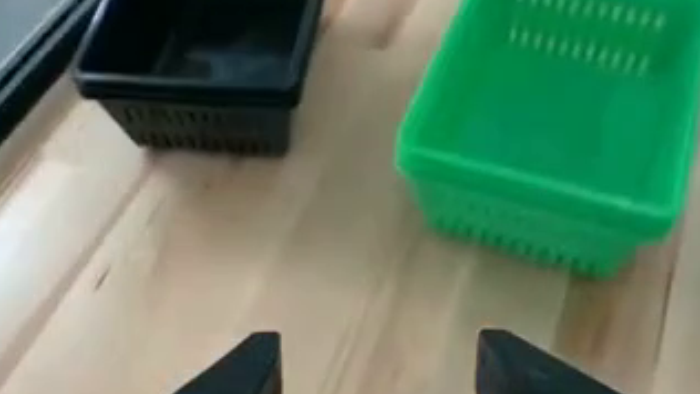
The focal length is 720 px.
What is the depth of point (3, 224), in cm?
38.2
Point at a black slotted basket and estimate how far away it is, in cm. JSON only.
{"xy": [196, 47], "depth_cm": 43.5}
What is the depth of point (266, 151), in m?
0.385
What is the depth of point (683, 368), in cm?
30.6
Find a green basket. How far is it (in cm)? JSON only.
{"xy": [546, 144], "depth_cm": 37.5}
